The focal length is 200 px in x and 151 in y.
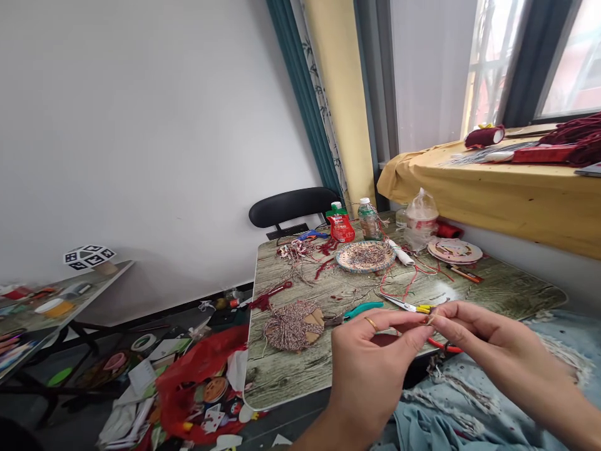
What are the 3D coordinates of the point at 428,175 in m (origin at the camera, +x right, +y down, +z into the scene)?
(0.389, -0.202, 0.557)

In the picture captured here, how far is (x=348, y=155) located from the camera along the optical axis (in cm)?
75.9

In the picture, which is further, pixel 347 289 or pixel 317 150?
pixel 317 150

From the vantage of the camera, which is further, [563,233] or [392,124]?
[392,124]

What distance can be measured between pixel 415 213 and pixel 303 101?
736 millimetres

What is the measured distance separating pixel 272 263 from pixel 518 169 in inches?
30.19

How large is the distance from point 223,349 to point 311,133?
1.364 m

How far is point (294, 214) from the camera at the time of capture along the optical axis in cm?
115.9

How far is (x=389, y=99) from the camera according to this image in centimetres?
62.4

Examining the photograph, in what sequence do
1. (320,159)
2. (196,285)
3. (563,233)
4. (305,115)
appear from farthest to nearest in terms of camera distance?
(196,285) → (320,159) → (305,115) → (563,233)

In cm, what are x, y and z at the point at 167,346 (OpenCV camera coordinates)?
(-77.2, 94.9, 126.0)

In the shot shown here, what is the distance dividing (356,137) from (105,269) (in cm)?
146.7

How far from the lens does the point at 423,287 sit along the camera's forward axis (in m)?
0.464

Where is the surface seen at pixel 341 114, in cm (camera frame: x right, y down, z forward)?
(14.2, -50.7, 66.7)

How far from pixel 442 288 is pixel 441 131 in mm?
743

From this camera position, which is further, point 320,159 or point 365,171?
point 320,159

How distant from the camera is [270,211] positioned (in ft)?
3.420

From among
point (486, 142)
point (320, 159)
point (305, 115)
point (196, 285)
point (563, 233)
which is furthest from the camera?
point (196, 285)

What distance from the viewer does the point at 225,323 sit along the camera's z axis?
1.204 meters

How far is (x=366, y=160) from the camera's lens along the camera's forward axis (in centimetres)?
77.5

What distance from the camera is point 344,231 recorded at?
0.739 m

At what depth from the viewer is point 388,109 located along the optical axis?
2.148 feet

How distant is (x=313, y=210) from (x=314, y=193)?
0.561 feet
